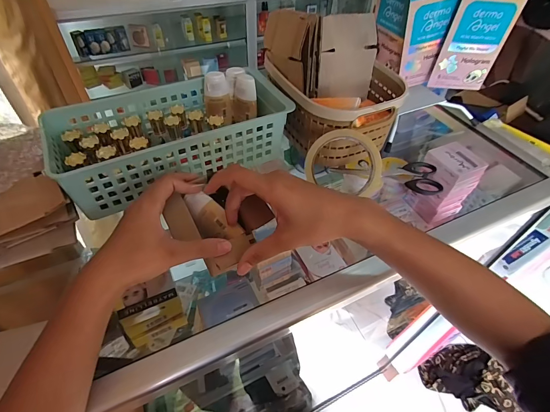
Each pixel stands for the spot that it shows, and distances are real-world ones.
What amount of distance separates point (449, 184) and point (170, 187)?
47.6cm

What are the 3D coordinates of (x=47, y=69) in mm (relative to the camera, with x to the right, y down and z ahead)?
(-680, -409, 946)

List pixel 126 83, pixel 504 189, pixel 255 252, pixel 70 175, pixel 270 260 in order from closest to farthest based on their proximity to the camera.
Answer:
1. pixel 255 252
2. pixel 70 175
3. pixel 270 260
4. pixel 504 189
5. pixel 126 83

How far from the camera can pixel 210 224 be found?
347 mm

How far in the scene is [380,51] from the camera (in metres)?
0.47

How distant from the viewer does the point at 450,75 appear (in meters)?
0.44

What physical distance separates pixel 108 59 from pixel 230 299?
1617 millimetres

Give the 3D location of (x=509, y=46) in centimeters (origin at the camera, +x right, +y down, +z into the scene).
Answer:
(150.0, -102.0, 202.2)

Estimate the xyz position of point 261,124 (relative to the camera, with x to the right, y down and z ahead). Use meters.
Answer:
(-0.017, -0.106, 0.412)

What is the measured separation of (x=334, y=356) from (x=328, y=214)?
1173 mm

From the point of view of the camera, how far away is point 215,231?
34.5cm

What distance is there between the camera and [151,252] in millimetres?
288

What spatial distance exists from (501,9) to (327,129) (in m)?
0.26

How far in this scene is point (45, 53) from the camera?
99.1 centimetres

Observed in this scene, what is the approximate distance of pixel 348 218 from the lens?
28.7 centimetres

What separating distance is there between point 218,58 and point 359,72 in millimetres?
1498

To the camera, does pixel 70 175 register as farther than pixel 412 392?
No

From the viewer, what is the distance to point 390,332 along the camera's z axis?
4.326 ft

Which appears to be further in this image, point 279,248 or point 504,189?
point 504,189

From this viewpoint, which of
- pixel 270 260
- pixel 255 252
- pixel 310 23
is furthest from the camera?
pixel 270 260

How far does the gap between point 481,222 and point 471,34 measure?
1.293 feet

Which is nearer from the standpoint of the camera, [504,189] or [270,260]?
[270,260]

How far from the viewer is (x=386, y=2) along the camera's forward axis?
43.1 centimetres
